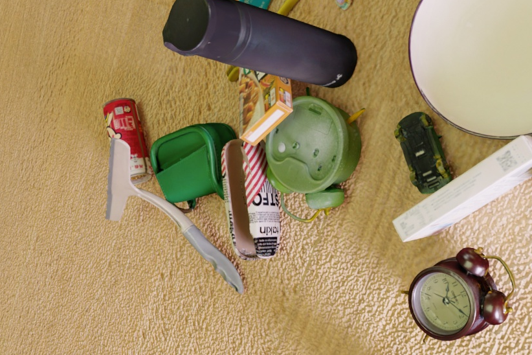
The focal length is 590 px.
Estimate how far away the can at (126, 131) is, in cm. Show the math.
Edge pixels: (117, 98), (139, 183)
True span ≈ 14.1 cm
Span in pixels = √((139 - 117)² + (183 - 98)²) = 88 px
Distance = focal length × true span / span in pixels = 590 × 14.1 / 88 = 94.5 cm
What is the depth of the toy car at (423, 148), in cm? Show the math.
Edge pixels: (409, 114), (436, 190)
True span ≈ 8.9 cm
Span in pixels = √((436 - 409)² + (190 - 114)²) = 81 px
Distance = focal length × true span / span in pixels = 590 × 8.9 / 81 = 64.8 cm
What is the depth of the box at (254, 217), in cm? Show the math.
Edge pixels: (238, 139), (252, 260)
True span ≈ 16.1 cm
Span in pixels = √((252 - 238)² + (260 - 139)²) = 122 px
Distance = focal length × true span / span in pixels = 590 × 16.1 / 122 = 77.9 cm
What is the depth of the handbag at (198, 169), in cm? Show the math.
Edge pixels: (158, 139), (235, 138)
True span ≈ 11.1 cm
Span in pixels = √((235 - 158)² + (139 - 138)²) = 77 px
Distance = focal length × true span / span in pixels = 590 × 11.1 / 77 = 85.1 cm
